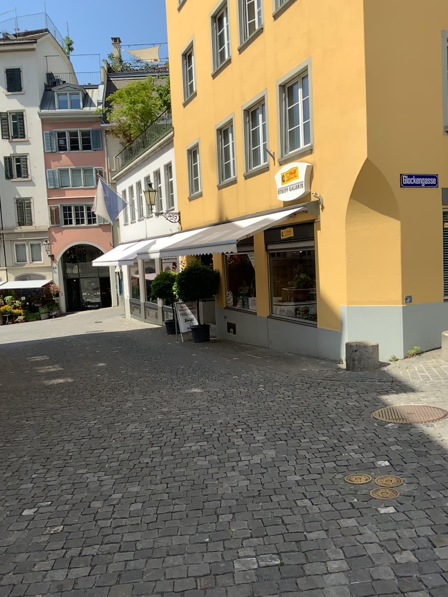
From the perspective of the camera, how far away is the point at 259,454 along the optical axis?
163 inches

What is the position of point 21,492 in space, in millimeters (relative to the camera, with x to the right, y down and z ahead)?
(-1548, 1483, 3775)

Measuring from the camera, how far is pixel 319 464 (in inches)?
151

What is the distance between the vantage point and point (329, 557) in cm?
254

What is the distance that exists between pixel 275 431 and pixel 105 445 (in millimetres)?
1633

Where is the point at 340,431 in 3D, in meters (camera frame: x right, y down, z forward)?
(1.06, 1.24, 4.56)

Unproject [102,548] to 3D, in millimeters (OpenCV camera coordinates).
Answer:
(-703, 1445, 2859)

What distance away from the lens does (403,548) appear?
255 cm

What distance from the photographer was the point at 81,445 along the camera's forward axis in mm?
4812

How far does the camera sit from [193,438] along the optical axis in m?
4.72

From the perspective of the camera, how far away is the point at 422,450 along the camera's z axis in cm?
400

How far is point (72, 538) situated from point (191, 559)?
0.82 meters

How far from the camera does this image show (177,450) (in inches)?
175

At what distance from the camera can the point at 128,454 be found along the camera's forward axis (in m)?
4.45
